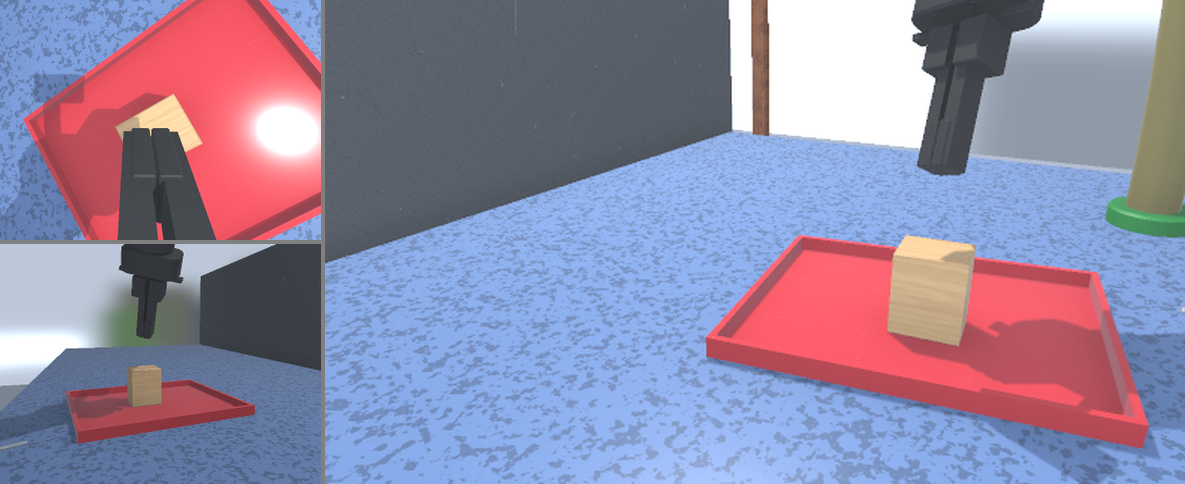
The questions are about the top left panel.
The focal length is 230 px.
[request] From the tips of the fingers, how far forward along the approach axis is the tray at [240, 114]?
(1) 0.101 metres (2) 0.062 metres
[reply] (1)
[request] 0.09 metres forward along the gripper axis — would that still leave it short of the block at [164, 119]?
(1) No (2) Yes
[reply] (1)
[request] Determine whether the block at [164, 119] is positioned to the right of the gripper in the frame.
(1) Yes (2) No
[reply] (1)
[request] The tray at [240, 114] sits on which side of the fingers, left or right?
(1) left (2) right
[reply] (2)
